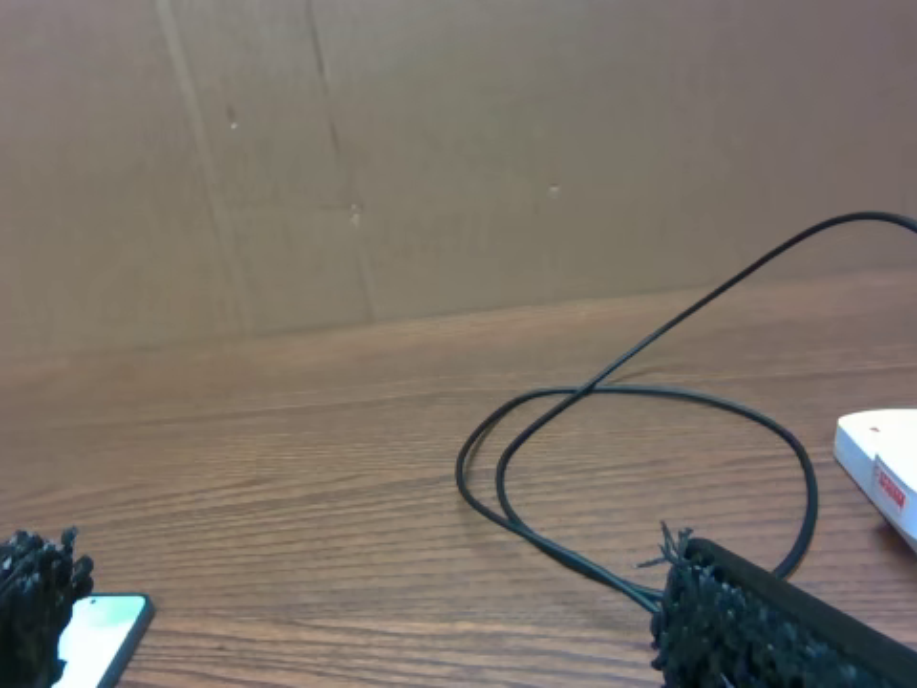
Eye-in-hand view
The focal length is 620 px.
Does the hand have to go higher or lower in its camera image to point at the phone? Down
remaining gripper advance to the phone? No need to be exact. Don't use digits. Sixteen centimetres
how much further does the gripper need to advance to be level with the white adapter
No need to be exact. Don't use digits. Fifteen centimetres
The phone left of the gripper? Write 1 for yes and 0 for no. 1
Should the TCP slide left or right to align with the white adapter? Right
